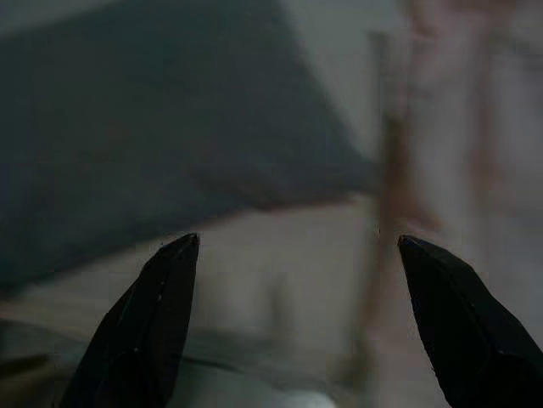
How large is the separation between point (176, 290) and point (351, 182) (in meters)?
0.210

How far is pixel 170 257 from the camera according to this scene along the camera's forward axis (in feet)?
0.304

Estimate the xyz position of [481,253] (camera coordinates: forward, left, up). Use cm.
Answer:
(22.4, -14.1, -3.6)

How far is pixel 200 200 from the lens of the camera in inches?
10.36

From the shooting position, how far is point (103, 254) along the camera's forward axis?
27.0cm

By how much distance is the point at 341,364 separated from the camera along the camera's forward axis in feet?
0.891

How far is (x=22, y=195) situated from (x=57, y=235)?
41mm

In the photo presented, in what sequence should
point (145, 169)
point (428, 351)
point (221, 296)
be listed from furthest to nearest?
point (221, 296), point (145, 169), point (428, 351)

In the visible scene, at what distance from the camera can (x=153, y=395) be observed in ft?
0.244

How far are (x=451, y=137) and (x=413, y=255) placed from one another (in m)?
0.229

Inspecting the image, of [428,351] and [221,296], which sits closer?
[428,351]

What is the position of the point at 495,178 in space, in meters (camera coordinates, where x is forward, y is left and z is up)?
(0.254, -0.171, 0.015)

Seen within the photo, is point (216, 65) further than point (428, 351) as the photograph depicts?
Yes

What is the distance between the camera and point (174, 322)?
85 mm

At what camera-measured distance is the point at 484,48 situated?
33.2cm

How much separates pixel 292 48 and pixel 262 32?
0.032 meters

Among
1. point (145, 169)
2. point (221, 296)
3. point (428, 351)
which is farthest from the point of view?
point (221, 296)

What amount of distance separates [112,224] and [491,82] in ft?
1.138

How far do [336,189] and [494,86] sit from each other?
7.00 inches

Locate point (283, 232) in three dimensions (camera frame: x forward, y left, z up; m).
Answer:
(0.303, -0.013, -0.030)

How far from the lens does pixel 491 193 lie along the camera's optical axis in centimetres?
24.8

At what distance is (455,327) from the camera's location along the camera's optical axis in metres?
0.079
